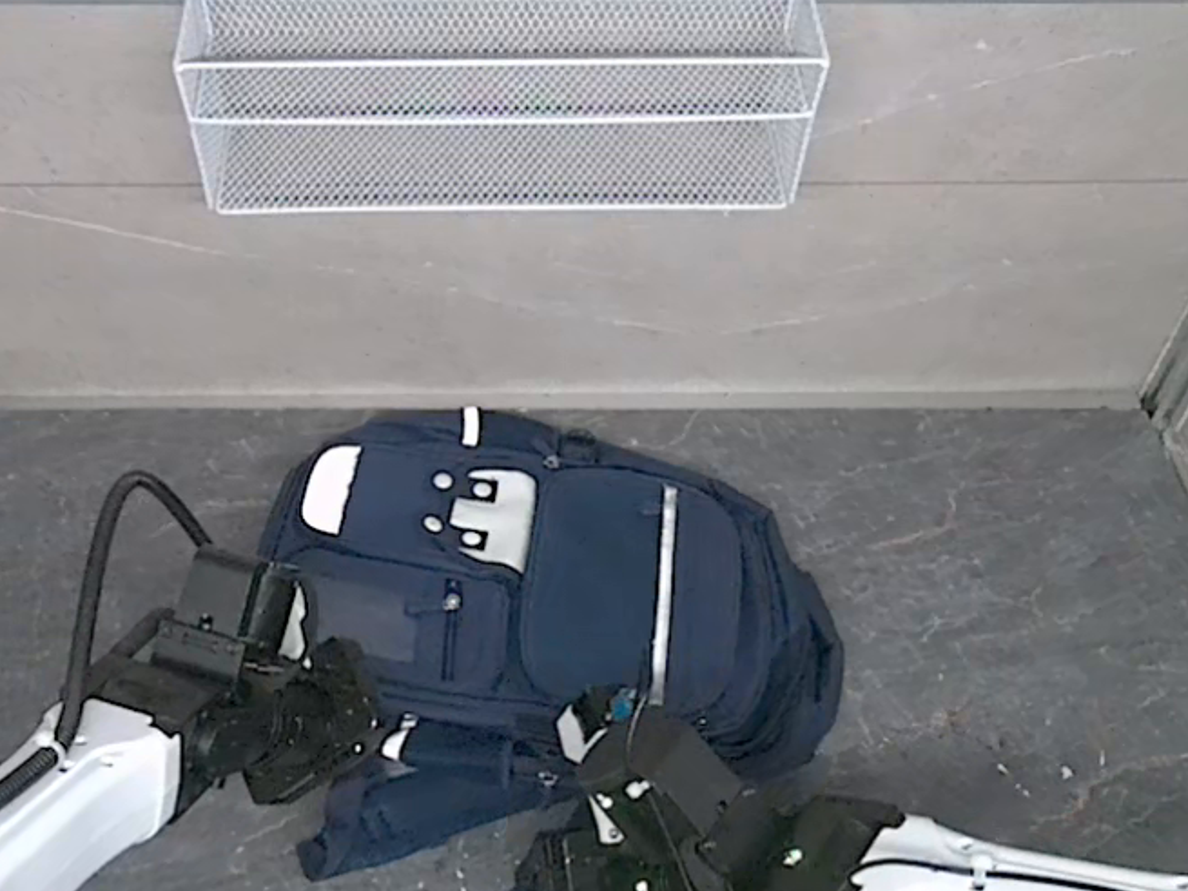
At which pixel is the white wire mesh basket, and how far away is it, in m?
(294, 113), 0.956 m
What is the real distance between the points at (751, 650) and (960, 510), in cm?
30.0
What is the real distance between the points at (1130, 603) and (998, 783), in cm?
22.5
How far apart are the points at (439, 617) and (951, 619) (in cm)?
43.0
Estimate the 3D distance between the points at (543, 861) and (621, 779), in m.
0.14
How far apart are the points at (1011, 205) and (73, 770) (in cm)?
89.8
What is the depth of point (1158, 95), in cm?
102.9
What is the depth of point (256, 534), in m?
1.05
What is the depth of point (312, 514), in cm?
105.0
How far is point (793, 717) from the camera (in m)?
0.94
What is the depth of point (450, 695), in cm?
91.3
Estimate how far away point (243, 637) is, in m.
0.71
